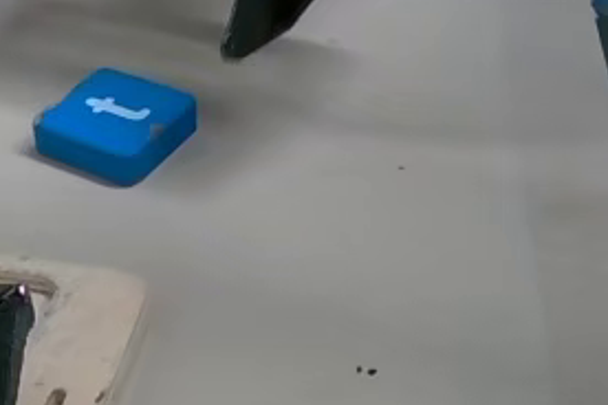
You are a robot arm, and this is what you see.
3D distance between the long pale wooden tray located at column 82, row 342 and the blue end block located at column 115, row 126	6.5 centimetres.
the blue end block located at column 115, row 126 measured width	3.3 centimetres.
